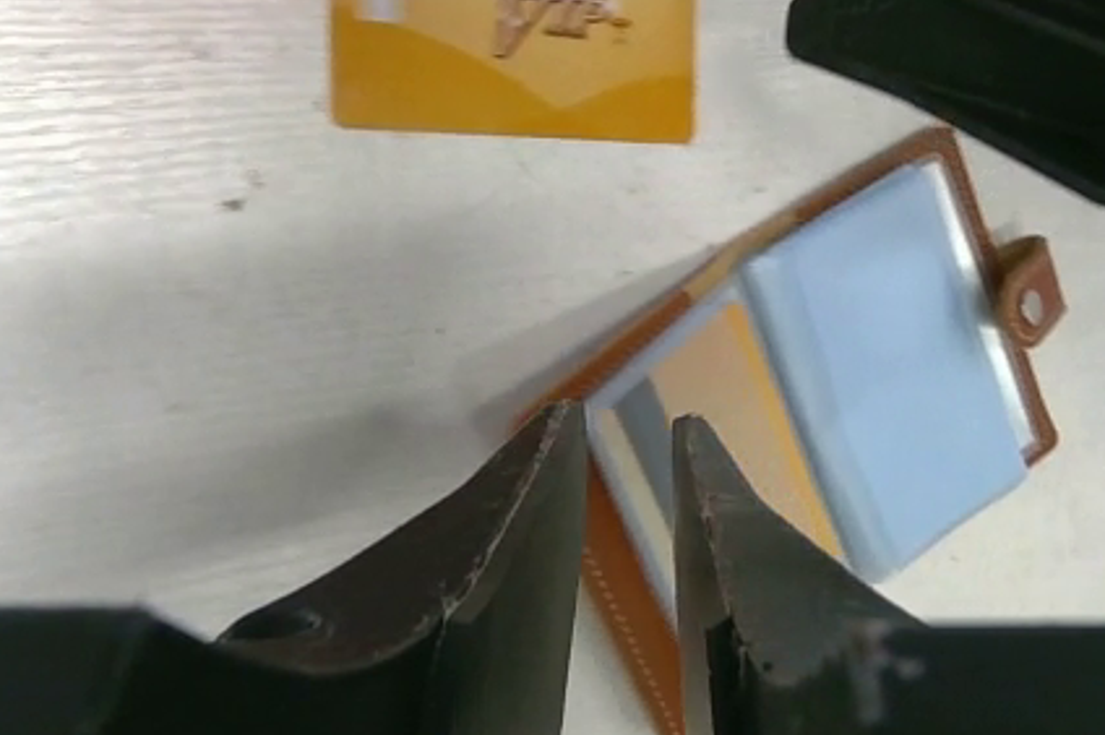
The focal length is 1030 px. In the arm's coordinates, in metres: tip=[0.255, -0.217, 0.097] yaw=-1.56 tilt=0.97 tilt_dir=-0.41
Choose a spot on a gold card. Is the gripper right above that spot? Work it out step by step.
Gold card: pixel (504, 6)
Spot straight below the gripper: (444, 382)
Gap right in the picture ≈ 0.012 m
Gap up in the picture ≈ 0.081 m
Picture right, in the arm's axes = (cos(yaw), sin(yaw)) = (cos(-1.56), sin(-1.56)) = (0.011, -1.000)
Picture up, in the arm's axes = (-sin(yaw), cos(yaw)) = (1.000, 0.011)
Move = gap right × picture right + gap up × picture up = 0.012 × (0.011, -1.000) + 0.081 × (1.000, 0.011) = (0.081, -0.011) m
Target = tip + move = (0.255, -0.217) + (0.081, -0.011) = (0.336, -0.228) m
Length of the move = √(0.081² + (-0.011)²) = 0.082 m
Lined up (within 0.02 m)? 0.082 ≥ 0.02, so no
